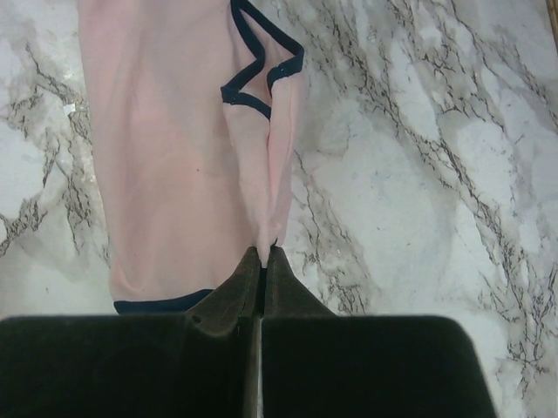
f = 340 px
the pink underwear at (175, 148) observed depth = 20.3 centimetres
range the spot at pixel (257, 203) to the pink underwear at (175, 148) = 9.1 centimetres
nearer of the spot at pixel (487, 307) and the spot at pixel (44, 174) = the spot at pixel (44, 174)
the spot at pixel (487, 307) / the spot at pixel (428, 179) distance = 10.0 centimetres
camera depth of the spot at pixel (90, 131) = 20.3 centimetres
